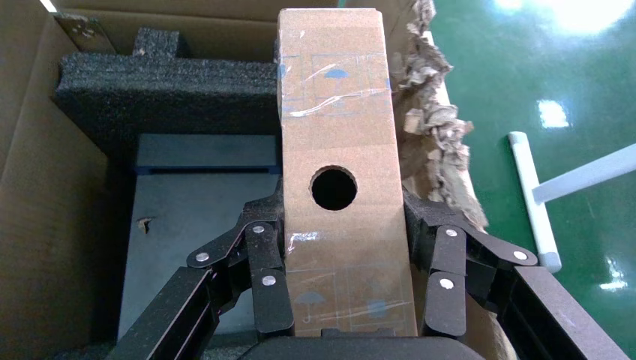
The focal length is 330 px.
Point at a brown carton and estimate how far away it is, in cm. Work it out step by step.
Position in the image: (349, 285)
Edges: (283, 178), (398, 167)
Apparent size = √((398 - 283)² + (178 - 167)²) = 116 px
Physical size ≈ 4.8 cm
Distance = focal length × physical size / apparent size = 330 × 4.8 / 116 = 13.7 cm
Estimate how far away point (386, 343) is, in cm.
6.6
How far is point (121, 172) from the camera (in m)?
0.43
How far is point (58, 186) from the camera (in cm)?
30.2
